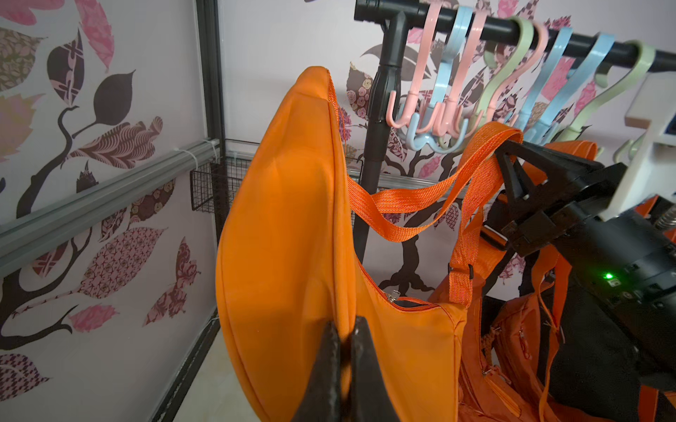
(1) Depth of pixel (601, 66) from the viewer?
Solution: Approximately 24.9cm
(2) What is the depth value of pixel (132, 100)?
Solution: Approximately 34.7cm
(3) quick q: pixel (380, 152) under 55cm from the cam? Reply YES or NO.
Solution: YES
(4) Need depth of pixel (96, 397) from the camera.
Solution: Approximately 36.9cm
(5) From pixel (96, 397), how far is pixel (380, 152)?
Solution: Approximately 55.6cm
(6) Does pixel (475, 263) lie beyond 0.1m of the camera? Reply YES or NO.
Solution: YES
